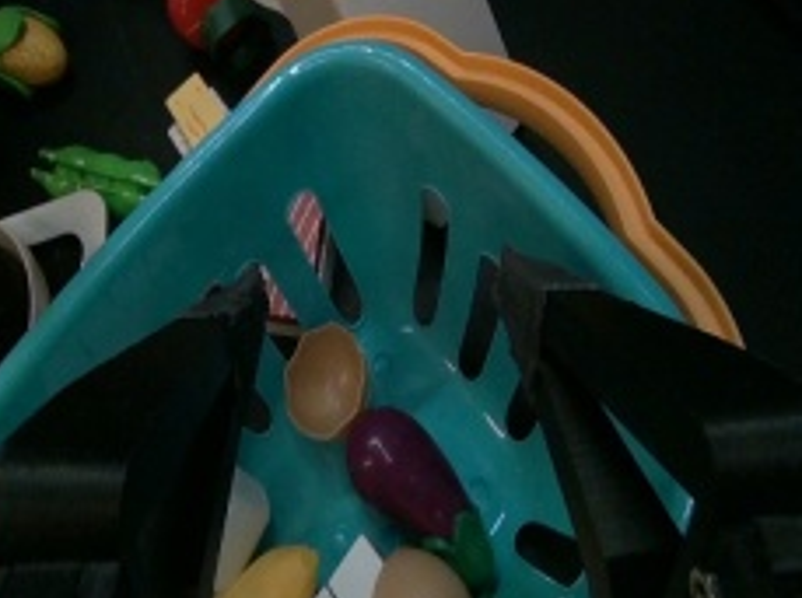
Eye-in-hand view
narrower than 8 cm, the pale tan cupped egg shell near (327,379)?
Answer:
yes
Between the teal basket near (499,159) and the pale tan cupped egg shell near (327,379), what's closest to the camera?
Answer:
the teal basket
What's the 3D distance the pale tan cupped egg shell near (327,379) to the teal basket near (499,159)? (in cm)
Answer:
13.0 cm
